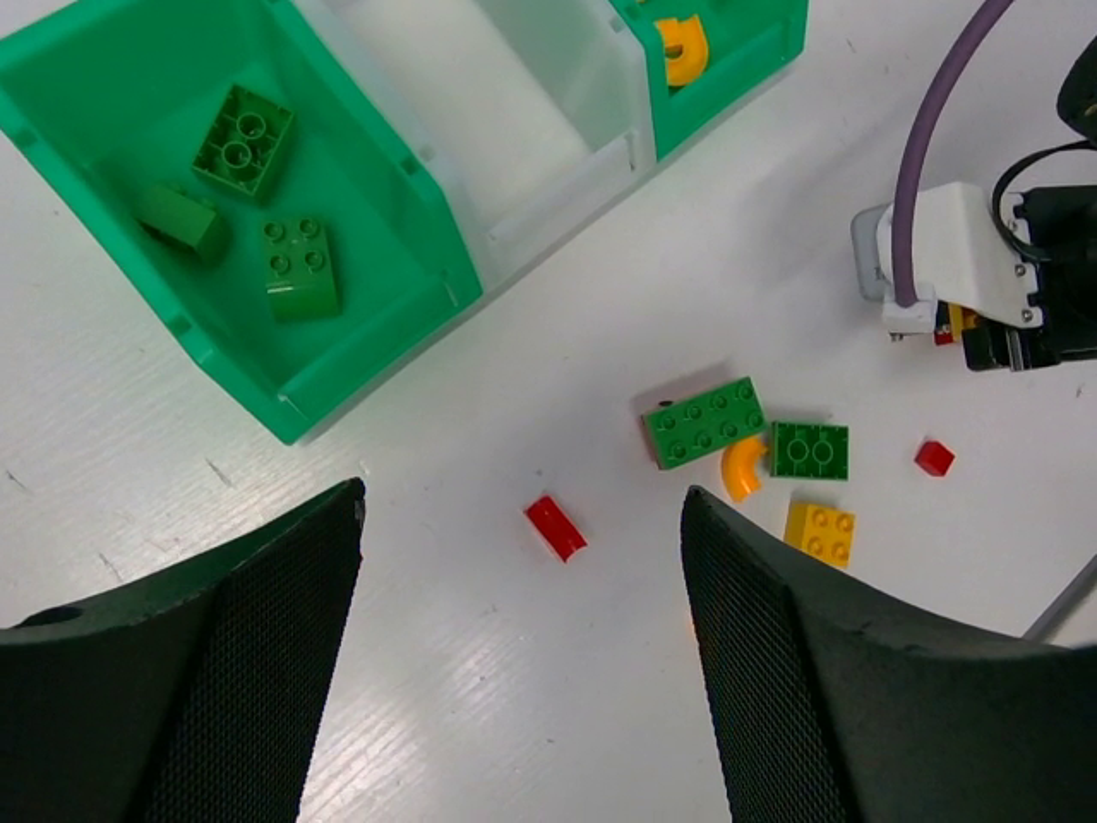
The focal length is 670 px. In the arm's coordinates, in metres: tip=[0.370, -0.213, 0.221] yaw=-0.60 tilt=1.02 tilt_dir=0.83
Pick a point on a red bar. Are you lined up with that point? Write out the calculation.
Red bar: at (554, 525)
Spot straight below the gripper: (452, 495)
Gap right in the picture ≈ 0.053 m
Gap up in the picture ≈ -0.015 m
Picture right, in the arm's axes = (cos(yaw), sin(yaw)) = (cos(-0.60), sin(-0.60)) = (0.825, -0.565)
Picture up, in the arm's axes = (-sin(yaw), cos(yaw)) = (0.565, 0.825)
Move = gap right × picture right + gap up × picture up = 0.053 × (0.825, -0.565) + (-0.015) × (0.565, 0.825) = (0.035, -0.042) m
New position = tip + move = (0.370, -0.213) + (0.035, -0.042) = (0.405, -0.255) m
Distance to move = √(0.035² + (-0.042)²) = 0.055 m
Lined up (within 0.02 m)? 0.055 ≥ 0.02, so no
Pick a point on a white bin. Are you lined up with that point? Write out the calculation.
White bin: at (566, 86)
Spot straight below the gripper: (452, 495)
Gap right in the picture ≈ 0.053 m
Gap up in the picture ≈ 0.219 m
Picture right, in the arm's axes = (cos(yaw), sin(yaw)) = (cos(-0.60), sin(-0.60)) = (0.825, -0.565)
Picture up, in the arm's axes = (-sin(yaw), cos(yaw)) = (0.565, 0.825)
Move = gap right × picture right + gap up × picture up = 0.053 × (0.825, -0.565) + 0.219 × (0.565, 0.825) = (0.167, 0.151) m
New position = tip + move = (0.370, -0.213) + (0.167, 0.151) = (0.537, -0.062) m
Distance to move = √(0.167² + 0.151²) = 0.225 m
Lined up (within 0.02 m)? 0.225 ≥ 0.02, so no
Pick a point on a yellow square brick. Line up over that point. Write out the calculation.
Yellow square brick: at (823, 532)
Spot straight below the gripper: (452, 495)
Gap right in the picture ≈ 0.209 m
Gap up in the picture ≈ -0.020 m
Picture right, in the arm's axes = (cos(yaw), sin(yaw)) = (cos(-0.60), sin(-0.60)) = (0.825, -0.565)
Picture up, in the arm's axes = (-sin(yaw), cos(yaw)) = (0.565, 0.825)
Move = gap right × picture right + gap up × picture up = 0.209 × (0.825, -0.565) + (-0.020) × (0.565, 0.825) = (0.161, -0.135) m
New position = tip + move = (0.370, -0.213) + (0.161, -0.135) = (0.531, -0.348) m
Distance to move = √(0.161² + (-0.135)²) = 0.210 m
Lined up before the move (within 0.02 m)? 0.210 ≥ 0.02, so no
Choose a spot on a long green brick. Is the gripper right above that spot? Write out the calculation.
Long green brick: at (703, 424)
Spot straight below the gripper: (452, 495)
Gap right in the picture ≈ 0.130 m
Gap up in the picture ≈ 0.039 m
Picture right, in the arm's axes = (cos(yaw), sin(yaw)) = (cos(-0.60), sin(-0.60)) = (0.825, -0.565)
Picture up, in the arm's axes = (-sin(yaw), cos(yaw)) = (0.565, 0.825)
Move = gap right × picture right + gap up × picture up = 0.130 × (0.825, -0.565) + 0.039 × (0.565, 0.825) = (0.129, -0.041) m
New position = tip + move = (0.370, -0.213) + (0.129, -0.041) = (0.499, -0.254) m
Distance to move = √(0.129² + (-0.041)²) = 0.135 m
Lined up (within 0.02 m)? 0.135 ≥ 0.02, so no
